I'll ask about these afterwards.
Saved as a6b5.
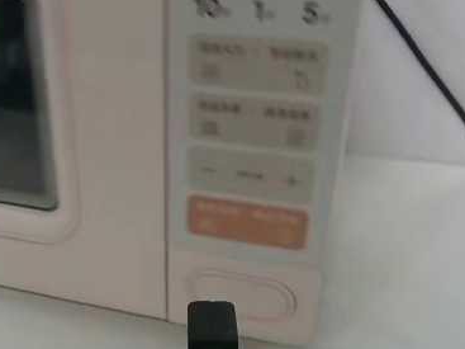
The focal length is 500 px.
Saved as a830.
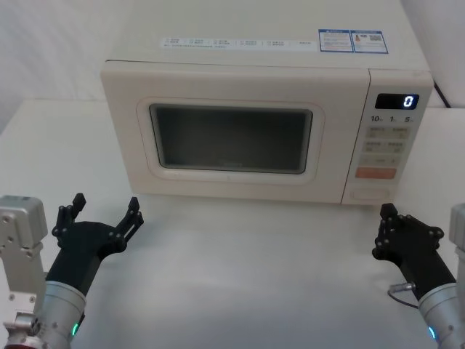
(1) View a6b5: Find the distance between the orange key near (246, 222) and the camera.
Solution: 9.5 inches
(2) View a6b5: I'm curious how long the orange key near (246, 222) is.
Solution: 2.3 inches
